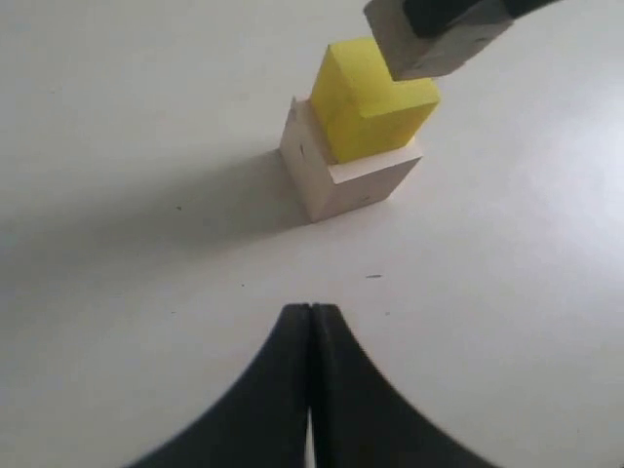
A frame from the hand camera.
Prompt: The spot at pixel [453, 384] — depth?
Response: 38.1cm

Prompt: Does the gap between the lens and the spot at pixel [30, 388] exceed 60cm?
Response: no

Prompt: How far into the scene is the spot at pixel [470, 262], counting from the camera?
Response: 42.8cm

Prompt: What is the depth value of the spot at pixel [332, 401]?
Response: 7.6cm

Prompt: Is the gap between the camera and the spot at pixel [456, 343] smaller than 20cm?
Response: no

